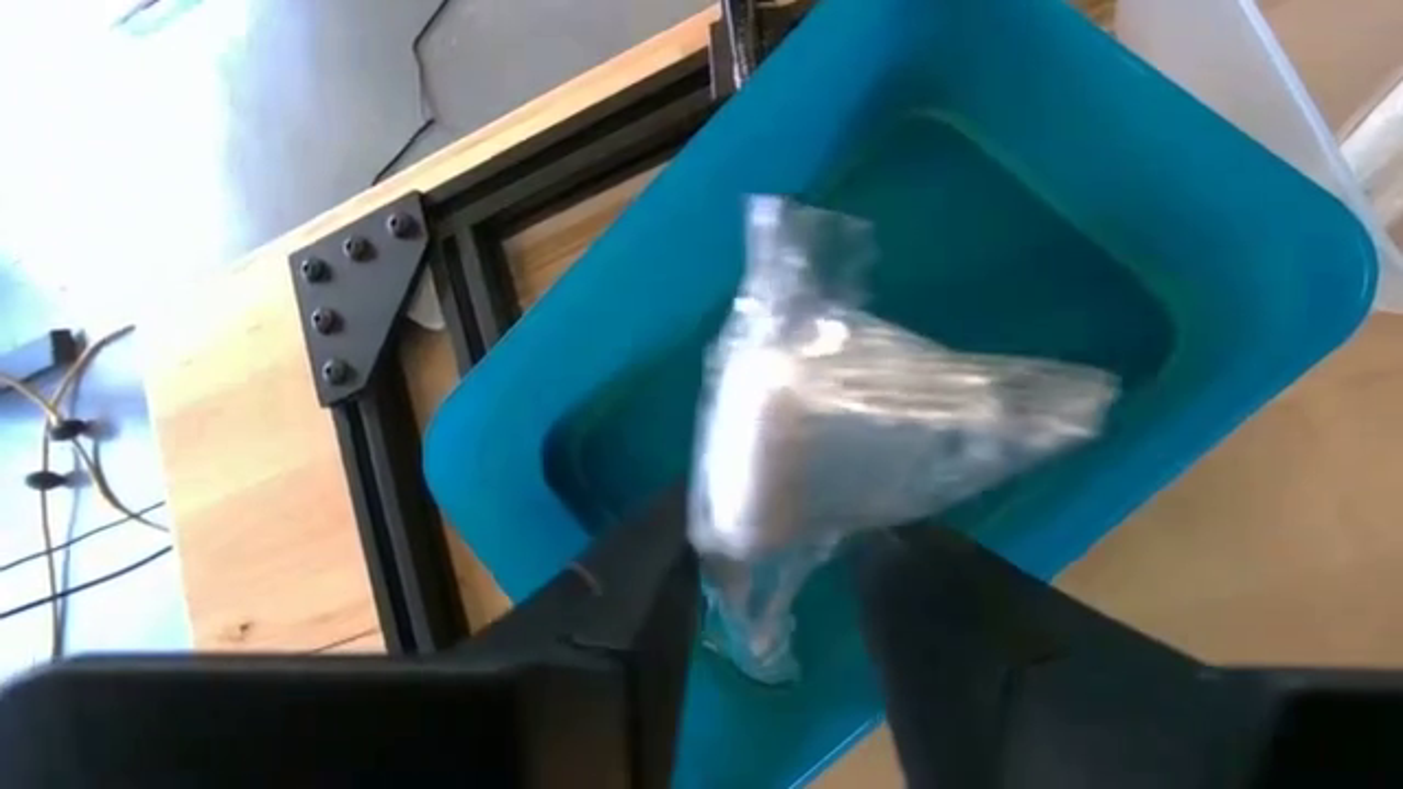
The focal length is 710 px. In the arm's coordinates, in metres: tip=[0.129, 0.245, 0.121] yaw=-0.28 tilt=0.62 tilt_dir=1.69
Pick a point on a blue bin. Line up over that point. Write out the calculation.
Blue bin: pixel (1228, 198)
Going straight down, the gripper lands at: (771, 524)
Gap right in the image ≈ 0.087 m
Gap up in the image ≈ 0.066 m
Image right, in the arm's axes = (cos(yaw), sin(yaw)) = (cos(-0.28), sin(-0.28)) = (0.961, -0.276)
Image up, in the arm's axes = (-sin(yaw), cos(yaw)) = (0.276, 0.961)
Move = gap right × image right + gap up × image up = 0.087 × (0.961, -0.276) + 0.066 × (0.276, 0.961) = (0.102, 0.039) m
New position = tip + move = (0.129, 0.245) + (0.102, 0.039) = (0.231, 0.284) m
Length of the move = √(0.102² + 0.039²) = 0.109 m
Lined up already (within 0.02 m)? 0.109 ≥ 0.02, so no
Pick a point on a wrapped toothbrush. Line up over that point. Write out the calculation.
Wrapped toothbrush: pixel (853, 417)
Going straight down, the gripper lands at: (771, 524)
Gap right in the image ≈ 0.014 m
Gap up in the image ≈ 0.012 m
Image right, in the arm's axes = (cos(yaw), sin(yaw)) = (cos(-0.28), sin(-0.28)) = (0.961, -0.276)
Image up, in the arm's axes = (-sin(yaw), cos(yaw)) = (0.276, 0.961)
Move = gap right × image right + gap up × image up = 0.014 × (0.961, -0.276) + 0.012 × (0.276, 0.961) = (0.017, 0.008) m
New position = tip + move = (0.129, 0.245) + (0.017, 0.008) = (0.146, 0.253) m
Length of the move = √(0.017² + 0.008²) = 0.019 m
Lined up already (within 0.02 m)? 0.019 < 0.02, so yes
